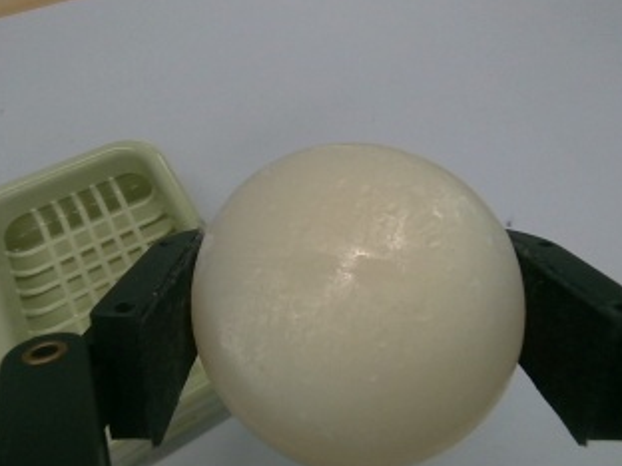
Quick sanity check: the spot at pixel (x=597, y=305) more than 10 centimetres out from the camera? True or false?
false

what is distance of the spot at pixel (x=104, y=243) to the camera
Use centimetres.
19 centimetres

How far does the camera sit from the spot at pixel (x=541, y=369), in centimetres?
8 centimetres

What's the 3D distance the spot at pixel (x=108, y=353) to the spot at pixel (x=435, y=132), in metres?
0.23 metres

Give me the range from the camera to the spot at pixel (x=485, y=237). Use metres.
0.08 metres

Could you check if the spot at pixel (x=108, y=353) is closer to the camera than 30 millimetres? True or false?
false

